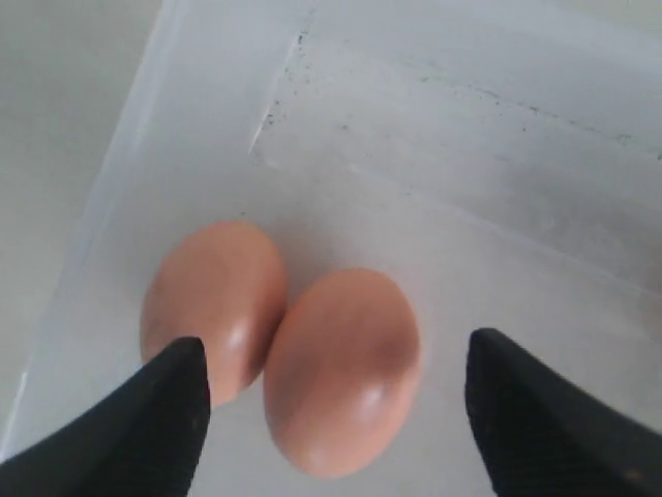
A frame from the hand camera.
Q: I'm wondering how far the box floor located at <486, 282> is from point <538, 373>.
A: 6.7 cm
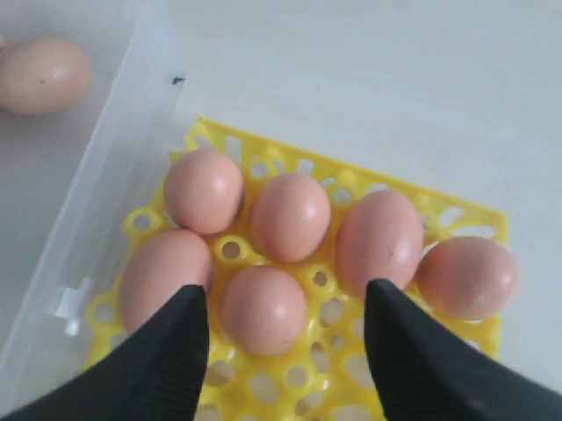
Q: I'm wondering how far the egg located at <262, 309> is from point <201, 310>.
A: 8.4 cm
